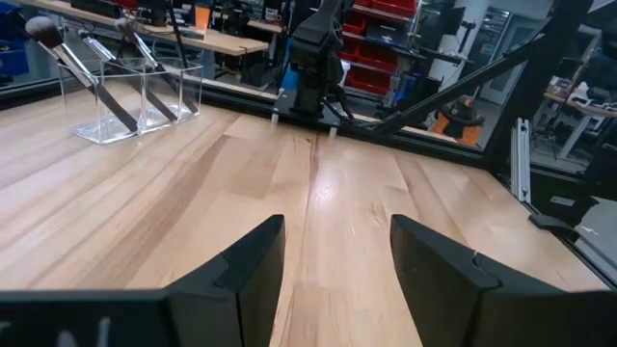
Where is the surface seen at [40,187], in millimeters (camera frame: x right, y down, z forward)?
(-238, 10, 272)

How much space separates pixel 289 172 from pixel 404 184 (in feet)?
0.561

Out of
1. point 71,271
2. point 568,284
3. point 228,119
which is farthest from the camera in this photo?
point 228,119

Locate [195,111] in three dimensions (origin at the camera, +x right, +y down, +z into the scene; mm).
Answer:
(-185, -104, 499)

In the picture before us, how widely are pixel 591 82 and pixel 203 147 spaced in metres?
5.146

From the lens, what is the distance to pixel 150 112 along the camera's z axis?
0.414 meters

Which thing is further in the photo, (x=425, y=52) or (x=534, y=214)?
(x=425, y=52)

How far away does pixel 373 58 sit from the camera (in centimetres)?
353.4

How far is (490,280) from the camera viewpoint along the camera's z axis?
6.1 centimetres

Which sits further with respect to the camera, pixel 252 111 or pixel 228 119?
pixel 252 111

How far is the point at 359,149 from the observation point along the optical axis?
0.539 metres

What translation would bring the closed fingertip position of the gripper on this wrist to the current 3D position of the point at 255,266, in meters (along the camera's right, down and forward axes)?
(-0.022, 0.001, -0.040)

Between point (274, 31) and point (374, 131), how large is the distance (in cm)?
304.9

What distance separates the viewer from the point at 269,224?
0.097 meters

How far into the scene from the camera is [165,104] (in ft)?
1.416

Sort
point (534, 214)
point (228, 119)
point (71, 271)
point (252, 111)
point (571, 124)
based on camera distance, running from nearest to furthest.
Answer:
point (71, 271)
point (534, 214)
point (228, 119)
point (252, 111)
point (571, 124)

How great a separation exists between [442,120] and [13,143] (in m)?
3.358

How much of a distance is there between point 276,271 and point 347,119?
1.735 feet

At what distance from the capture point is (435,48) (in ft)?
11.416

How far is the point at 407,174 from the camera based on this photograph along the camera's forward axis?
490 mm

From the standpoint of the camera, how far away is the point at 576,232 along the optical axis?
42.3 cm

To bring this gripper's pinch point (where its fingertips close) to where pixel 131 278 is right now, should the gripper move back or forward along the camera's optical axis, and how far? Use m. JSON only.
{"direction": "forward", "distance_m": 0.103}

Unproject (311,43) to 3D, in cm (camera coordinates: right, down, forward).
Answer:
(0.1, -21.2, 49.9)

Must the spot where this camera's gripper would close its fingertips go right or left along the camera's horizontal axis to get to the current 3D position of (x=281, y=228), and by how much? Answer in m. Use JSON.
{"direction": "left", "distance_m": 0.019}

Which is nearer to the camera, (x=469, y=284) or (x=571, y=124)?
(x=469, y=284)

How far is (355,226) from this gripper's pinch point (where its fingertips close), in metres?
0.225

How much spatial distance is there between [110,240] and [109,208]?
4.2cm
